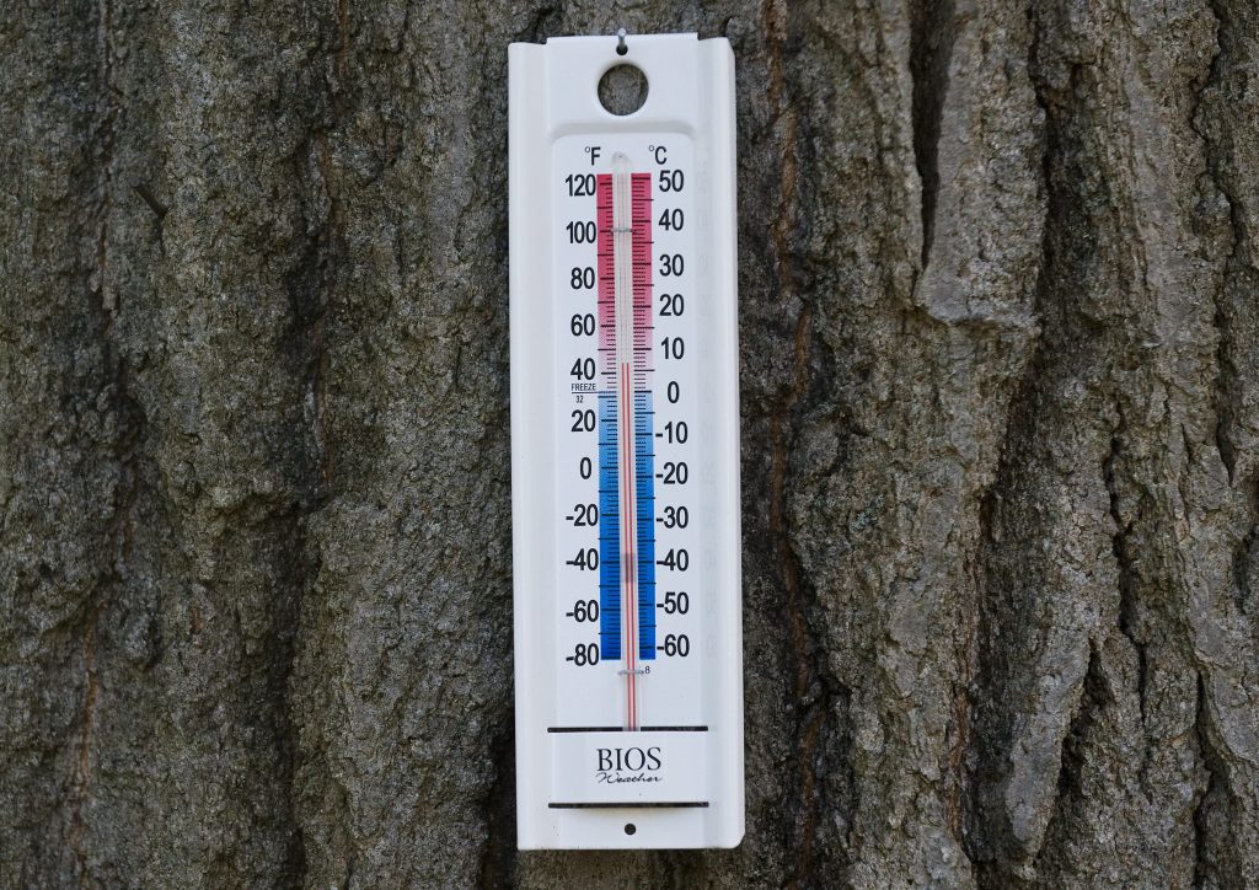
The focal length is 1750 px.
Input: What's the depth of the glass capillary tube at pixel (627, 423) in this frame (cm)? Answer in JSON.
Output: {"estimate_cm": 47.8}
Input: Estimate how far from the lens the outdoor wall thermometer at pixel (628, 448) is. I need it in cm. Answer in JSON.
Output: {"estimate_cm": 47.8}
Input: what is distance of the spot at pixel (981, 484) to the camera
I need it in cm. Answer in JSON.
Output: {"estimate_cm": 46.0}
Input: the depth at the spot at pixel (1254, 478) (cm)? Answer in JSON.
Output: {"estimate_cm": 45.7}
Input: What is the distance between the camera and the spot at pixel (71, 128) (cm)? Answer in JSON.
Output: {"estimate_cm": 48.4}
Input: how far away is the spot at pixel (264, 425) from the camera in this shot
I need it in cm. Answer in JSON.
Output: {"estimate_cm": 47.6}
